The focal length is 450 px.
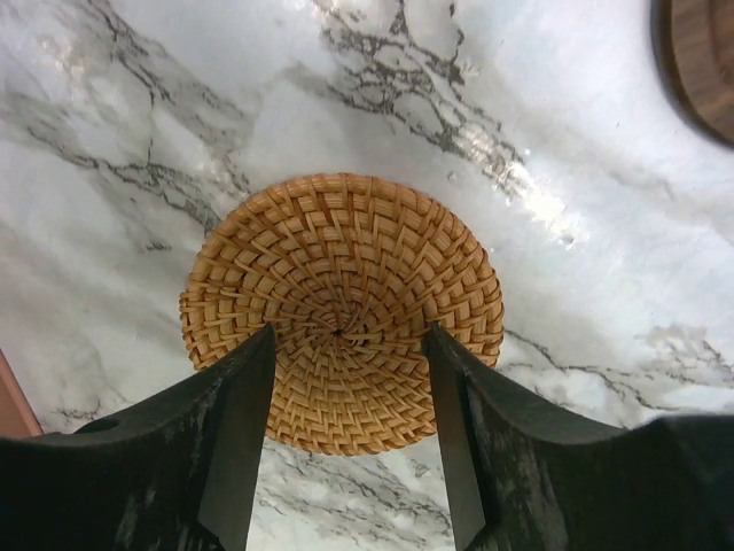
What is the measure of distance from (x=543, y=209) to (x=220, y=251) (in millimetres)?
100

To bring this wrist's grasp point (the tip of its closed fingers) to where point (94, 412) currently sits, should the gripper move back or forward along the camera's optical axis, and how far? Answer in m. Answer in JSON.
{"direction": "forward", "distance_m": 0.026}

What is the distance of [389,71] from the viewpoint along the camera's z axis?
0.123 m

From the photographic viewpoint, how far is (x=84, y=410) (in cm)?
17.5

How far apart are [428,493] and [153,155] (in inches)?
6.51

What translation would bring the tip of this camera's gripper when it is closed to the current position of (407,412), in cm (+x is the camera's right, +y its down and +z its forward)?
(2.0, 2.9, 1.4)

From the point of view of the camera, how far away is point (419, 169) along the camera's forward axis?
134mm

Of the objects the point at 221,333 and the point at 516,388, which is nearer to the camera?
the point at 516,388

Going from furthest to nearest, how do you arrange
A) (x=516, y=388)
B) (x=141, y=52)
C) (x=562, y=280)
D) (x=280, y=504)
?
(x=280, y=504) → (x=562, y=280) → (x=141, y=52) → (x=516, y=388)

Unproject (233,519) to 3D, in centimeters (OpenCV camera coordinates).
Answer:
(-3.1, 5.5, 10.2)

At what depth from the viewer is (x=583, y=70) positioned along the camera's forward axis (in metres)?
0.122

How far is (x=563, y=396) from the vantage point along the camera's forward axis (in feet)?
0.549

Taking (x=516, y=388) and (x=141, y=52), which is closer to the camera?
(x=516, y=388)

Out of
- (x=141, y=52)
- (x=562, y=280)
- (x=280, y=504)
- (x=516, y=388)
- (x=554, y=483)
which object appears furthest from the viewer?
(x=280, y=504)

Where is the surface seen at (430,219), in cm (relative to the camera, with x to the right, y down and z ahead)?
(1.8, -1.7, 13.5)

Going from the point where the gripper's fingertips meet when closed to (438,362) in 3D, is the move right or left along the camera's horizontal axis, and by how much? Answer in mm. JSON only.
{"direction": "right", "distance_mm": 25}

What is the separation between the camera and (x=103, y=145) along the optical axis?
13.3 centimetres

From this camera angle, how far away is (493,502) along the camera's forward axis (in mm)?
73

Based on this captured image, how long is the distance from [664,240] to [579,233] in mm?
27

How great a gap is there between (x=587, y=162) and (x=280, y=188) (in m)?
0.091

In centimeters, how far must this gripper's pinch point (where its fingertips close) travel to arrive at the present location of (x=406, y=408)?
3.6

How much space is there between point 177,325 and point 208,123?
0.232ft

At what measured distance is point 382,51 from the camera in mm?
121

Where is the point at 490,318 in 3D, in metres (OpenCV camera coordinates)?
(0.039, 0.013, 0.148)

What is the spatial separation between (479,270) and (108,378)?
0.142m

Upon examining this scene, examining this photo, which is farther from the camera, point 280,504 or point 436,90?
point 280,504

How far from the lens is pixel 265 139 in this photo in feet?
0.431
